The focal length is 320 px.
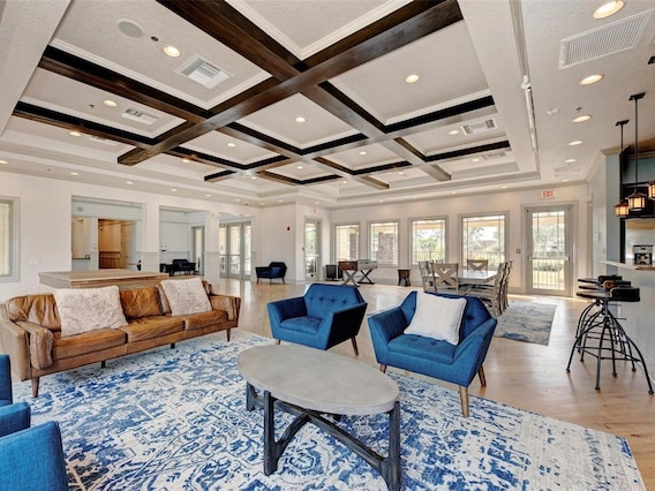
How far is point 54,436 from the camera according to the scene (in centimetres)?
117

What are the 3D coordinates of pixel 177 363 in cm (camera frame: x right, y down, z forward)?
(-166, 130, 347)

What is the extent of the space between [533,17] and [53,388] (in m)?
4.93

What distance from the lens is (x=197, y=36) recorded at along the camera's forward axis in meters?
2.92

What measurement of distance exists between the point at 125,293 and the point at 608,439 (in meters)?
4.76

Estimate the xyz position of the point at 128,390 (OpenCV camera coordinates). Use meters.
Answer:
(-1.80, 1.31, 2.83)

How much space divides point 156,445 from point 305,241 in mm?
9393

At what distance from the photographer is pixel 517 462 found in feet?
6.57

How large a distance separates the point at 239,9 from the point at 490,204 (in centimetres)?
858

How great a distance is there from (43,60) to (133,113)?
5.01 feet

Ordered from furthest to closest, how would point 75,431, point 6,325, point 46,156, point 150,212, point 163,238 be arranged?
point 163,238 → point 150,212 → point 46,156 → point 6,325 → point 75,431

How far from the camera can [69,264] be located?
7038mm

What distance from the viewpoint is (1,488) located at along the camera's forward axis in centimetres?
103

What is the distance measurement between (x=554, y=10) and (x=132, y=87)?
395 centimetres

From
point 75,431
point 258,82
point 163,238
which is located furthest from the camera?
point 163,238

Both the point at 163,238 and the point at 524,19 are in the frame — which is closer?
the point at 524,19

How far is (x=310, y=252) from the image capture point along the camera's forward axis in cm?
1194

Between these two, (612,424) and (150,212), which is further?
(150,212)

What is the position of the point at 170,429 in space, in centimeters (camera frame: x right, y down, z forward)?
(-113, 131, 225)

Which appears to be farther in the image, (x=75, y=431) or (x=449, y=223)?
(x=449, y=223)

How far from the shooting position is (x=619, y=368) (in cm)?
360

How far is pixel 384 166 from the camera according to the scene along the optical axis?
7496mm

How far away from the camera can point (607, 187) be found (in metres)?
5.59
